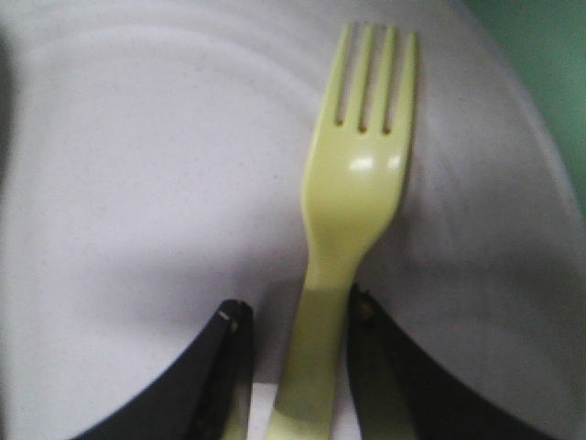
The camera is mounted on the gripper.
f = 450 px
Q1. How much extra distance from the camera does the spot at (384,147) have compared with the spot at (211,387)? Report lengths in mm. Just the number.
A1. 24

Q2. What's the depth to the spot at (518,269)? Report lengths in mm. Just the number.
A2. 114

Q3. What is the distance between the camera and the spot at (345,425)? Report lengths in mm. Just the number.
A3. 126

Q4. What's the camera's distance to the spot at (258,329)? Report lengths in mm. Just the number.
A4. 125

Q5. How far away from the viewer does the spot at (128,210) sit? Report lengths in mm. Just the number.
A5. 127

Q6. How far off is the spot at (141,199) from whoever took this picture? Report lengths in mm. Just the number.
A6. 126

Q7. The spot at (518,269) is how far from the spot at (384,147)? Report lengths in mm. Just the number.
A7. 47

